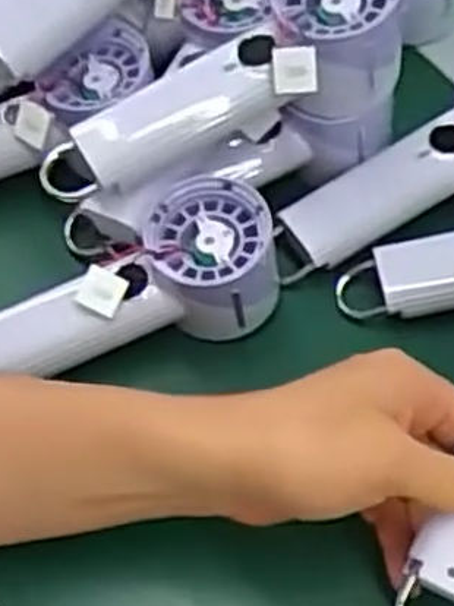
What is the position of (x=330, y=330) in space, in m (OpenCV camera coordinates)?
(0.058, 0.016, 0.546)

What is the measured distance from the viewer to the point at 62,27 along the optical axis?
58.0cm

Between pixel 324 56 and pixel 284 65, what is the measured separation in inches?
0.86

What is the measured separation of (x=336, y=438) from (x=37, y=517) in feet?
0.446

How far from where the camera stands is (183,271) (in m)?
0.485

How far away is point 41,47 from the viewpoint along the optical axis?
0.588 meters

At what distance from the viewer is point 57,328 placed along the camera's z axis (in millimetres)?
492

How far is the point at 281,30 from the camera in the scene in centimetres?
49.2

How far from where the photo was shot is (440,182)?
545mm

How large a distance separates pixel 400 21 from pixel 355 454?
349 millimetres

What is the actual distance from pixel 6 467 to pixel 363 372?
154mm

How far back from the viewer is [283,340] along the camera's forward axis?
555mm

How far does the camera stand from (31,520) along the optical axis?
413 mm

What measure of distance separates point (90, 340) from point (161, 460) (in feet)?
0.390

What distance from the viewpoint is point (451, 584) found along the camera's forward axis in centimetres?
38.9

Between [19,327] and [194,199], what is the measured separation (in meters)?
0.109

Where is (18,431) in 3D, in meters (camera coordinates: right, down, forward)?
(-0.085, 0.052, 0.392)

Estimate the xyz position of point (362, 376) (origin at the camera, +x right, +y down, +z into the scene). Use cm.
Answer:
(5.6, 3.1, 39.8)
